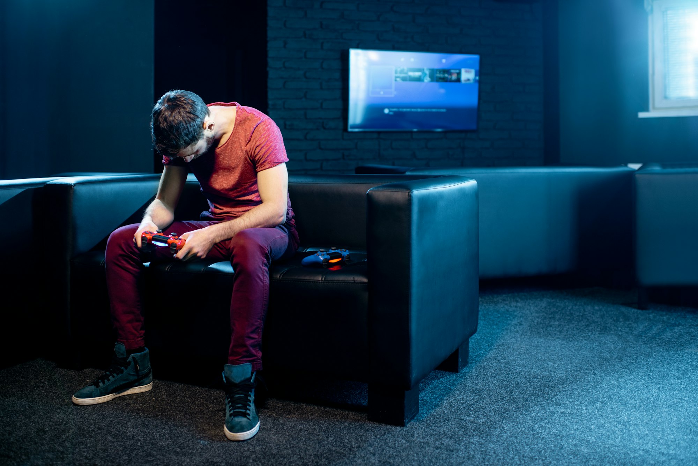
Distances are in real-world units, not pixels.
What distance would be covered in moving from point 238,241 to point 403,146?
390 centimetres

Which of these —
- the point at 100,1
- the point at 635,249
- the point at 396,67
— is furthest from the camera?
the point at 396,67

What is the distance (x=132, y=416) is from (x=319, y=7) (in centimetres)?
420

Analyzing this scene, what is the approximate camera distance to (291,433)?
153 centimetres

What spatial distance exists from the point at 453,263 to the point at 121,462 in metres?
1.07

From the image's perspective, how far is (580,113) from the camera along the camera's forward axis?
16.7ft

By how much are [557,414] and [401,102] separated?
4.04 metres

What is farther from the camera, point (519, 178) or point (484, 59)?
point (484, 59)

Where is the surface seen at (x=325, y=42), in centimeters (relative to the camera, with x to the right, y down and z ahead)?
(-20, -167, 505)

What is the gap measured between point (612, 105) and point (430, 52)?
5.37 feet

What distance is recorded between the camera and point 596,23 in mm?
4887

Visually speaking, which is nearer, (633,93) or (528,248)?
(528,248)

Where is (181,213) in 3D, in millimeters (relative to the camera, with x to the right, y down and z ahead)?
(-680, -79, 2346)

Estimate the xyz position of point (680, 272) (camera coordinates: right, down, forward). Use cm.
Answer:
(160, 19, 280)

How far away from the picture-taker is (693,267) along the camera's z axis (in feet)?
9.13

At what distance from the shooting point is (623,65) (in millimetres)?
4738

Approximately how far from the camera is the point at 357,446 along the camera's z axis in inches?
57.2

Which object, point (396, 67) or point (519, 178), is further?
point (396, 67)

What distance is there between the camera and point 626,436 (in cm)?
149

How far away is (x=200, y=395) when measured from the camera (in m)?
1.78

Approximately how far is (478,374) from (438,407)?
320 mm

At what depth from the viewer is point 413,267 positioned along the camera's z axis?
5.06ft

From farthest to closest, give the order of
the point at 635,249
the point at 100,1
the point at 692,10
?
the point at 692,10 > the point at 100,1 > the point at 635,249
